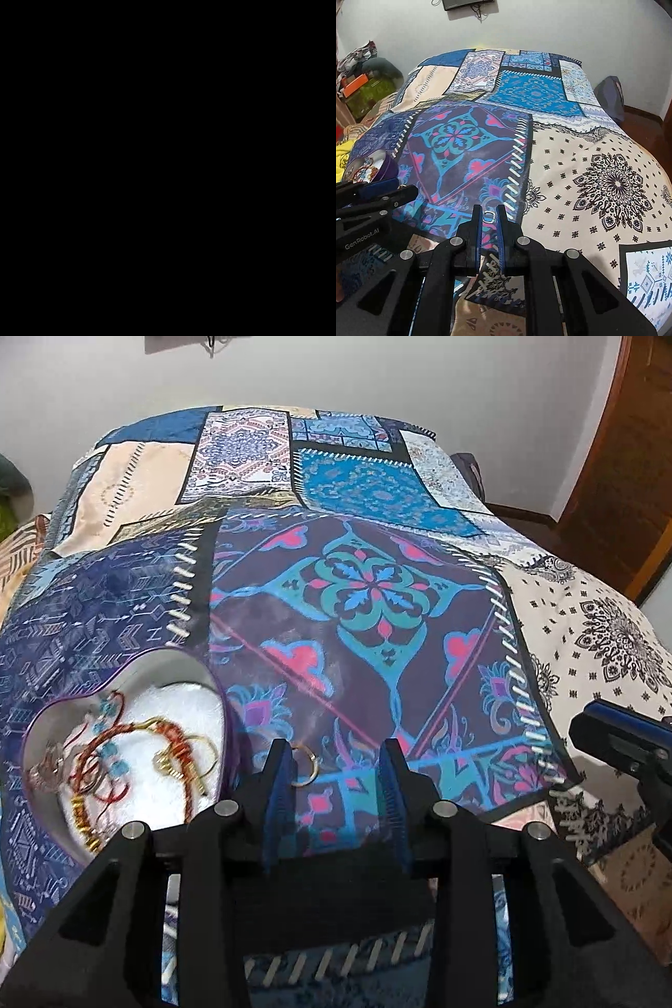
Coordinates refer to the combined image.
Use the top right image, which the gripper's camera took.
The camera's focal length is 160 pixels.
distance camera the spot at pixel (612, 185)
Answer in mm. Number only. 132
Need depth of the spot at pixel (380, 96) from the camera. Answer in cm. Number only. 112.9
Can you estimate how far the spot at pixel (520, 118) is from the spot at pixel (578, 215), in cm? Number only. 18.0
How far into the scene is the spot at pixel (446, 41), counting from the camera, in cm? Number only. 99.4
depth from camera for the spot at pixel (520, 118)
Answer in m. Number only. 0.254
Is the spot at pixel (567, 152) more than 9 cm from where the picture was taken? Yes
